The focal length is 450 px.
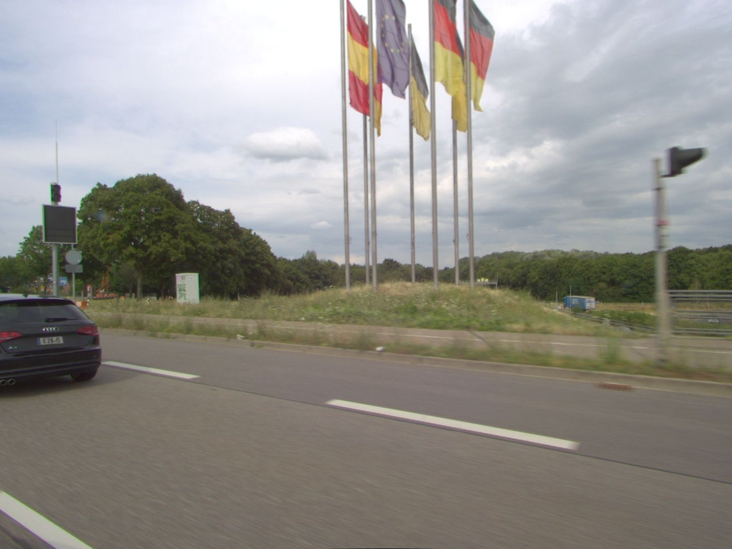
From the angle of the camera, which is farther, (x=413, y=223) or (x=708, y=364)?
(x=413, y=223)

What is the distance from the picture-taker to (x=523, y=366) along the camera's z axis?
8.02 meters

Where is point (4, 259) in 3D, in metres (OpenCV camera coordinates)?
(-58.41, -2.38, 74.75)

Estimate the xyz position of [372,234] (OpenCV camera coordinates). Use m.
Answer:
(0.40, -2.21, 25.79)

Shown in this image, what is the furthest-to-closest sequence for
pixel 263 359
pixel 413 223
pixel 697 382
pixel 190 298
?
pixel 413 223, pixel 190 298, pixel 263 359, pixel 697 382

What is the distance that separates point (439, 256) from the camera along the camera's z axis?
24917mm

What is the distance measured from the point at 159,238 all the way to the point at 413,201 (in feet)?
79.3

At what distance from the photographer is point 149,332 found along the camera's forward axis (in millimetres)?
14870

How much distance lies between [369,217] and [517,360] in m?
24.6

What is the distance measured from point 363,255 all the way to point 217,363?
23.6 m

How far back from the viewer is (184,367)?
8781 mm

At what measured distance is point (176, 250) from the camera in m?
41.1

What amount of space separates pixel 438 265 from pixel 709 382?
18.9 metres

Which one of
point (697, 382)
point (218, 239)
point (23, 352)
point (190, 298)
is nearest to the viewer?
point (23, 352)

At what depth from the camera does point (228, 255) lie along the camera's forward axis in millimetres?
52538

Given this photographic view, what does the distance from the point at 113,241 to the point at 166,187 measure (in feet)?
26.2

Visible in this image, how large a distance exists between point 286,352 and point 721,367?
8.44m

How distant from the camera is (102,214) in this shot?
136 feet

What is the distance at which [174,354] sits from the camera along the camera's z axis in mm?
10353

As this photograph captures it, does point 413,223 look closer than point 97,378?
No

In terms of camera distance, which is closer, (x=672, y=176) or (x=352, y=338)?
(x=672, y=176)

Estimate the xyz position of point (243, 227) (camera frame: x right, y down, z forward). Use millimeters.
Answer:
(-18178, -6683, 67553)

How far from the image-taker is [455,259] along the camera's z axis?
3108cm
